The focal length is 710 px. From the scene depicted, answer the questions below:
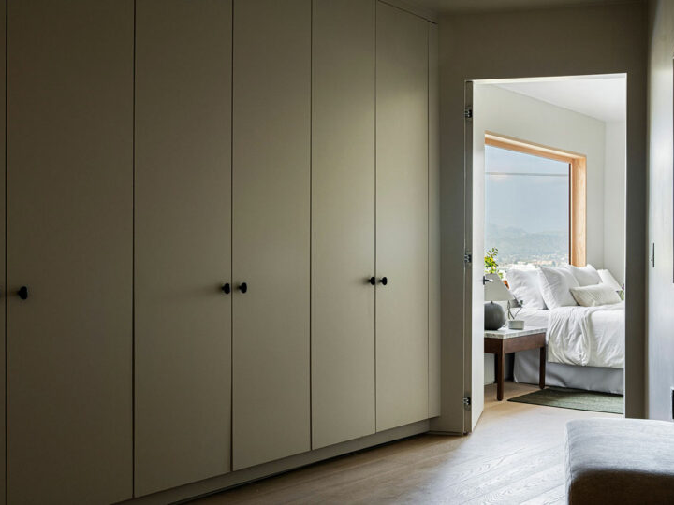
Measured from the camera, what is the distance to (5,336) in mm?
2375

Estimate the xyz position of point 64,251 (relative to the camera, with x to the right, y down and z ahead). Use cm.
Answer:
(-97, -1, 252)

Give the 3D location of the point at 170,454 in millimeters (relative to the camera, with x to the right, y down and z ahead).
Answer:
(-666, 812, 2839)

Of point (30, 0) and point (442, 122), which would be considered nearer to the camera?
point (30, 0)

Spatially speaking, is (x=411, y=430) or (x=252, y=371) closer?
(x=252, y=371)

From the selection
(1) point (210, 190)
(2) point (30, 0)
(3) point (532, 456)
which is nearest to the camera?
(2) point (30, 0)

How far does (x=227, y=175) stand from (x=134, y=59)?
0.60 metres

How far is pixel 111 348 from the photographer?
8.73 ft

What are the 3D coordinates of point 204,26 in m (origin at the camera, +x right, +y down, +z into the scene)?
(-0.56, -0.95, 2.98)

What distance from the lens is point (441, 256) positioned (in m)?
4.12

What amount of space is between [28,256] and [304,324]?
1352mm

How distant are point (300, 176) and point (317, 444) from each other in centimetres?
129

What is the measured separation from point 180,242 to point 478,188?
2123mm

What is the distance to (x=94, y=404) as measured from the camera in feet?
8.54

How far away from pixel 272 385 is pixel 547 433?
180 cm

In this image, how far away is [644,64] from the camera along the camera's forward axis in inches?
153

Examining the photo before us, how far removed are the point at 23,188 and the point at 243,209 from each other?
956 mm

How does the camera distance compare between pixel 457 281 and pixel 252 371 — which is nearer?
pixel 252 371

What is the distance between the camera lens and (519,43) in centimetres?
404

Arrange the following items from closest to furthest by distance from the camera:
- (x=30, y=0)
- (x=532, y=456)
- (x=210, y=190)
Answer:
(x=30, y=0), (x=210, y=190), (x=532, y=456)

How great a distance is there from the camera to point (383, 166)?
3.79 meters

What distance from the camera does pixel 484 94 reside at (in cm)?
564

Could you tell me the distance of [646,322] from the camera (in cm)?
381
